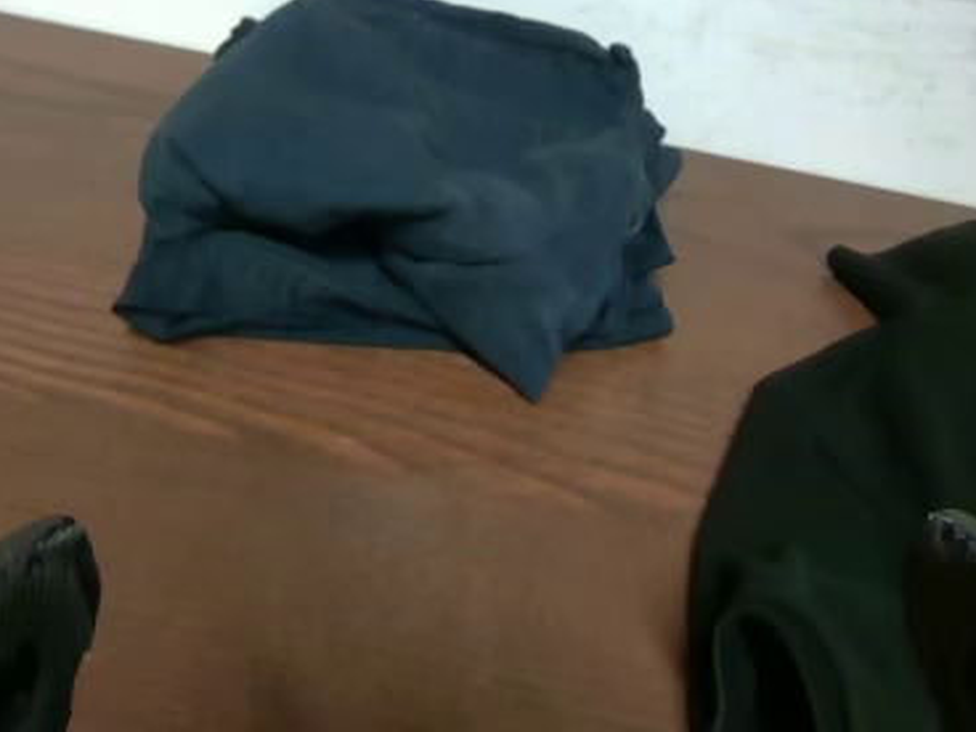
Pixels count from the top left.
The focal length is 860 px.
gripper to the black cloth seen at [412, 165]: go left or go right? left
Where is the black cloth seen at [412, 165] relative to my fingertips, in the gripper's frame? Left: 1.5 inches / down: 1.9 inches / forward: 10.1 inches
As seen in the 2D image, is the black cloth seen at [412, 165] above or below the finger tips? Above
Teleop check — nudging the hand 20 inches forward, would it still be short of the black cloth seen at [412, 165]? No
